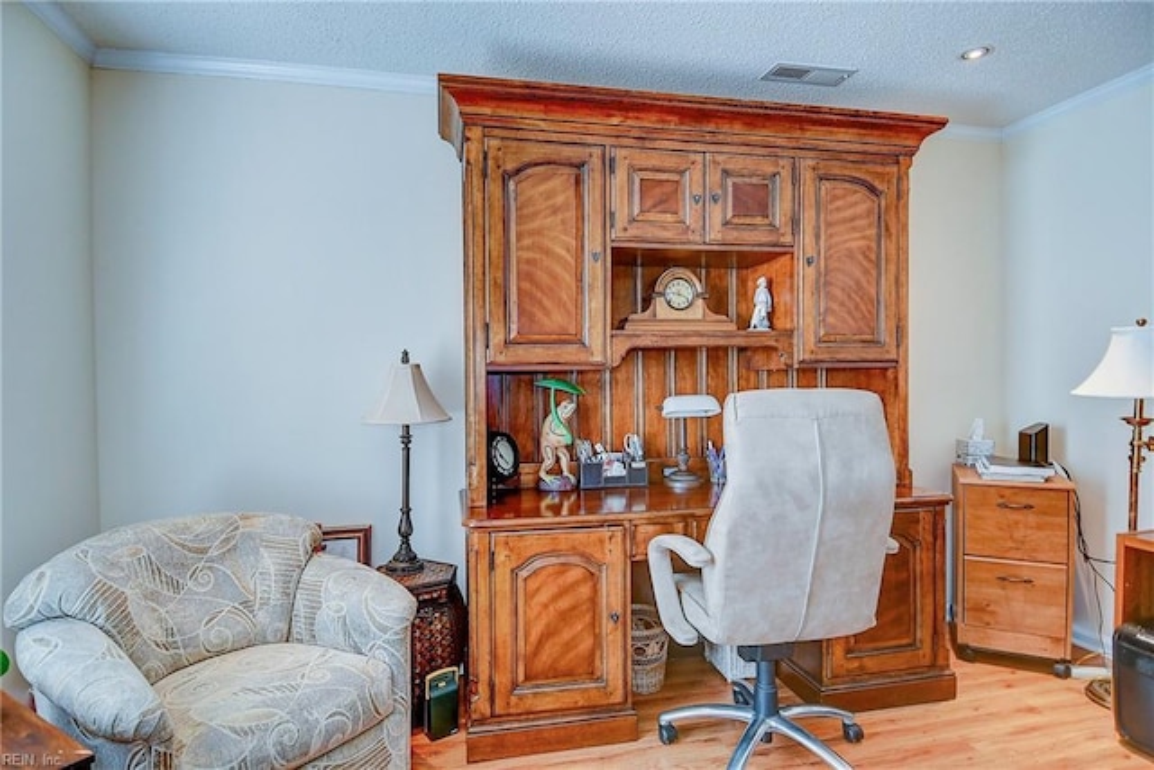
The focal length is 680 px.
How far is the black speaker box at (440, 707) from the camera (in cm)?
240.6
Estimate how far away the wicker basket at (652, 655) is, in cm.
272.5
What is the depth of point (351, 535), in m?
2.766
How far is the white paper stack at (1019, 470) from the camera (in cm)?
285.9
